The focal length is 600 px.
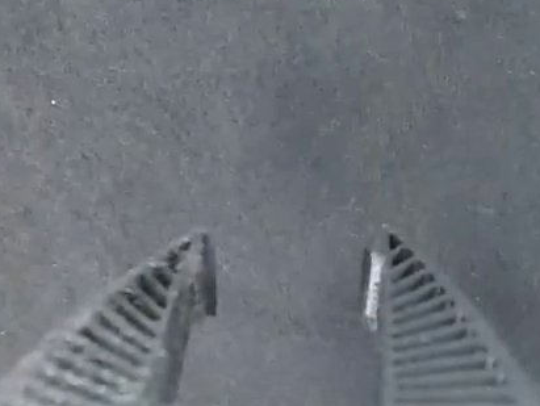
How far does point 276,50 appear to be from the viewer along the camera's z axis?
173 mm

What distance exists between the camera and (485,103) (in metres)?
0.181

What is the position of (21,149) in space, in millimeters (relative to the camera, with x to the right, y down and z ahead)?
(-70, -15, 166)

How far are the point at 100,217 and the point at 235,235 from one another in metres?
0.039

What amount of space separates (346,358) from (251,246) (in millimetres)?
43

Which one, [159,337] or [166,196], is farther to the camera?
[166,196]

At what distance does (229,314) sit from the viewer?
17.5cm

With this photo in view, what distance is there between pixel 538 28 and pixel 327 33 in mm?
65

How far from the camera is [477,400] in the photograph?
8.6cm

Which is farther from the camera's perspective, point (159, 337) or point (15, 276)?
point (15, 276)

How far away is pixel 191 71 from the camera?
0.558 feet

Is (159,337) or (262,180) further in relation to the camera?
(262,180)

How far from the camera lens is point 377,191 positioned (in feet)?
0.585

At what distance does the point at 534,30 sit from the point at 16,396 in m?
0.170

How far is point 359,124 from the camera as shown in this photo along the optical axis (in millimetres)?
177

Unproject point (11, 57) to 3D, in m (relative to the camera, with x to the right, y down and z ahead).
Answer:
(-0.073, -0.041, 0.165)

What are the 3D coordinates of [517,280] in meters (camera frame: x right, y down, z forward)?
(0.075, 0.023, 0.185)

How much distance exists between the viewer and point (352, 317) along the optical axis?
17.8 cm

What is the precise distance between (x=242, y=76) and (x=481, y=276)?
93mm

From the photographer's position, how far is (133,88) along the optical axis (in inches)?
6.63

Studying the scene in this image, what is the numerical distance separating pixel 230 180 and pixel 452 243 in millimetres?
69
